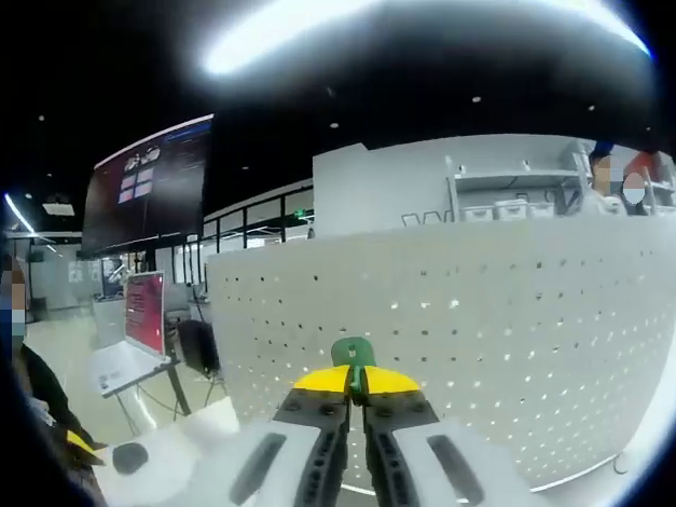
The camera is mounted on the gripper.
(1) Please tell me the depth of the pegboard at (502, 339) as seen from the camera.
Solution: roughly 14.2 cm
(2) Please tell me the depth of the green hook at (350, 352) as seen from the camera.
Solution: roughly 12.4 cm
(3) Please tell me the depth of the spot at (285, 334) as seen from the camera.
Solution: roughly 24.3 cm
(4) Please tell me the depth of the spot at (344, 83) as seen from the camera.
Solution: roughly 175.2 cm
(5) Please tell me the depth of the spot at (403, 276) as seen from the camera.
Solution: roughly 18.4 cm
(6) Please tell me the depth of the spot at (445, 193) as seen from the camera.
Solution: roughly 236.3 cm
